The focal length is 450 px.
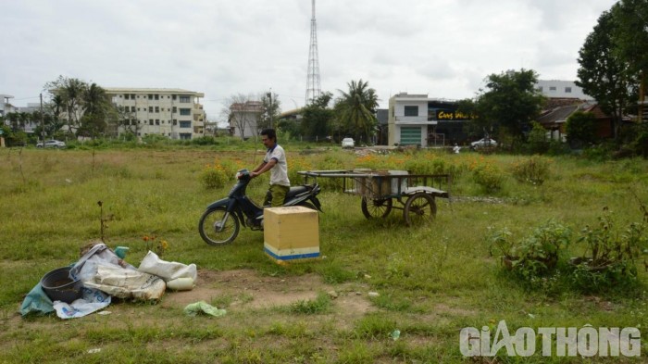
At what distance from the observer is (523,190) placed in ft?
41.4

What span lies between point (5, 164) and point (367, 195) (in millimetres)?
17280

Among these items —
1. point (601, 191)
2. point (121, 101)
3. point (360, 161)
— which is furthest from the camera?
point (121, 101)

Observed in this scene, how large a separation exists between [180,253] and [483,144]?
37.6 metres

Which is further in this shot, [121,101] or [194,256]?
[121,101]

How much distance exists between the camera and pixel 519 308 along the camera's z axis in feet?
14.2

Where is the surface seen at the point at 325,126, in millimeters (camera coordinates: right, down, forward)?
(177, -7061, 57344)

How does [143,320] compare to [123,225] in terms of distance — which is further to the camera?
[123,225]

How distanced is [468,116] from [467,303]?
1712 inches

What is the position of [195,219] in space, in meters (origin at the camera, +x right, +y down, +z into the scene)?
(-2.47, 0.71, 8.69)

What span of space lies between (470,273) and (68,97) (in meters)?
61.8

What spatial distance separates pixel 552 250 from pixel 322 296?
8.80 feet

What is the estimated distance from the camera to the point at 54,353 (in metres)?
3.46

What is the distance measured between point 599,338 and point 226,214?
5078 millimetres

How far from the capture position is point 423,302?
179 inches

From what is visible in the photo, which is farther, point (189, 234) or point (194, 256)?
point (189, 234)

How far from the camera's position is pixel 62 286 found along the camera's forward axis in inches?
173

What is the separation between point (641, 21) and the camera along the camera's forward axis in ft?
65.0

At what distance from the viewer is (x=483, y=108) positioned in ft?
124

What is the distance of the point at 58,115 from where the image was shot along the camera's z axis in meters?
58.8

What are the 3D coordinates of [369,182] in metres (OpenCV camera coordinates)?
(0.77, 0.02, 7.54)

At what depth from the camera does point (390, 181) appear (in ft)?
25.1

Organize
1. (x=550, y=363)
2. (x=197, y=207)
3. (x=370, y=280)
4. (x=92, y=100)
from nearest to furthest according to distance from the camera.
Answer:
(x=550, y=363)
(x=370, y=280)
(x=197, y=207)
(x=92, y=100)
